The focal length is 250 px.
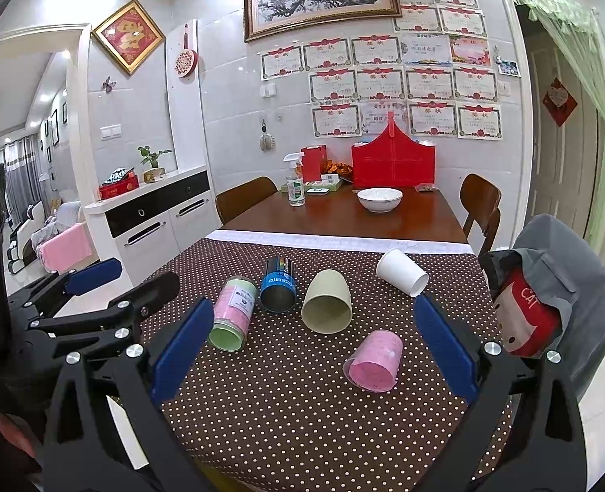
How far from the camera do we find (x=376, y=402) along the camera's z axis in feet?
0.88

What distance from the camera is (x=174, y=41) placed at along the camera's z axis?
126.7 centimetres

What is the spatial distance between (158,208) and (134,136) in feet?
1.99

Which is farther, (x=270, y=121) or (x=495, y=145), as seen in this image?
(x=270, y=121)

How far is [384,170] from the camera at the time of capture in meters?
1.12

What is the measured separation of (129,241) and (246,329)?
116.8 cm

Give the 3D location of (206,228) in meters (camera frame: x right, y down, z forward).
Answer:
(-0.696, -0.120, 1.732)

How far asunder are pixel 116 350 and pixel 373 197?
0.92 m

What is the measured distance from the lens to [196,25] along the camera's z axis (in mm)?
1182

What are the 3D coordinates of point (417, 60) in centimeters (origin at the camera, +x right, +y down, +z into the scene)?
(60.0, -96.1, 95.3)

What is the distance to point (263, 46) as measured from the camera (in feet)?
3.86

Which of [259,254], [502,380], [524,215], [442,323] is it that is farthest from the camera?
[524,215]

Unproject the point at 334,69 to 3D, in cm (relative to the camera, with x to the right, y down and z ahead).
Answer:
(17.0, -96.5, 113.1)

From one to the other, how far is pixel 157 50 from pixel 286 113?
1.27 metres

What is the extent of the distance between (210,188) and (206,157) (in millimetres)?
230

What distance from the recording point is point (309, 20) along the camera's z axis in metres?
1.01

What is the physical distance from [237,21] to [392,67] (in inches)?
41.99

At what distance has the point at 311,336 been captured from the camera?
0.40 metres

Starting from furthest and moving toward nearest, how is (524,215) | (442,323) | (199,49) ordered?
(199,49) → (524,215) → (442,323)

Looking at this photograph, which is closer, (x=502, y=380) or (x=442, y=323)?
(x=502, y=380)

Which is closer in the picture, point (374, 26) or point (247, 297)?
point (247, 297)

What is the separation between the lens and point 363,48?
1.02 meters

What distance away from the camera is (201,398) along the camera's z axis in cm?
29.2
